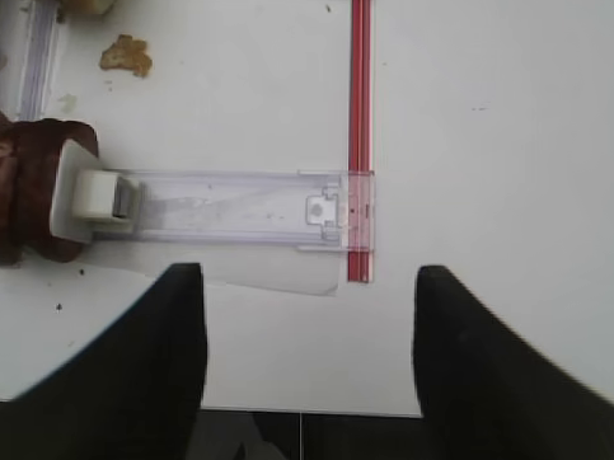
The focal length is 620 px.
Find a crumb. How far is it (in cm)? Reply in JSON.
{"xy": [125, 54], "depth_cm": 31.6}
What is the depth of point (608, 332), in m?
0.281
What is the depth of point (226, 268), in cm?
29.0
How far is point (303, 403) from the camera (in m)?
0.276
